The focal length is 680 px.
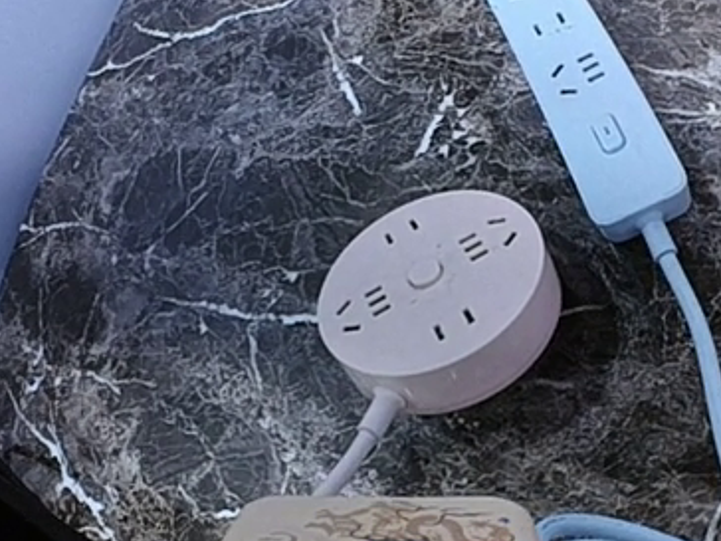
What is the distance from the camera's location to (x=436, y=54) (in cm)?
37.1

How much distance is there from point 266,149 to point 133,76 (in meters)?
0.214

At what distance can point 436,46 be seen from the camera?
0.373 meters

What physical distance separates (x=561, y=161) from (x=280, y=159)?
179mm

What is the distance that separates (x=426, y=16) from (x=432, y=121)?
7.7 centimetres

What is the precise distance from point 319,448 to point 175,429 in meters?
0.111

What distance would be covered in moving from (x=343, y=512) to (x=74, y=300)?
447 mm

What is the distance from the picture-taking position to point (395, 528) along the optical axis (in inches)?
4.19

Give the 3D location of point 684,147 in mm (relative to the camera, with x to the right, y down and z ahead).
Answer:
(143, -56, 275)

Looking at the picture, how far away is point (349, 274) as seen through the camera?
0.269m

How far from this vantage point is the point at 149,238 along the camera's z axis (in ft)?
1.527

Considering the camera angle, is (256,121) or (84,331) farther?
(84,331)

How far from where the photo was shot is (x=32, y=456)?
478 millimetres

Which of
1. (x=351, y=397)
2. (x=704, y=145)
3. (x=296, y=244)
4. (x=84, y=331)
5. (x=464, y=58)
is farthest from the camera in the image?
(x=84, y=331)

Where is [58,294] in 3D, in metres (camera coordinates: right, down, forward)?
(-0.247, 0.018, 0.518)

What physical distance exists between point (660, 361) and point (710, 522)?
0.068 m

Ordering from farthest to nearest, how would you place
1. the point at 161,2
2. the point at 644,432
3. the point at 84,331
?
the point at 161,2 → the point at 84,331 → the point at 644,432

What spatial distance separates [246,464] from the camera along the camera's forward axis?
0.356m

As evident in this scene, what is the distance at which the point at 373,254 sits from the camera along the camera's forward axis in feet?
0.883

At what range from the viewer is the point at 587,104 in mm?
279

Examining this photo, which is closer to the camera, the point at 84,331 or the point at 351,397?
the point at 351,397

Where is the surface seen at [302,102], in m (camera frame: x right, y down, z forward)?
(-0.037, -0.106, 0.420)

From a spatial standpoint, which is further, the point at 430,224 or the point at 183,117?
the point at 183,117
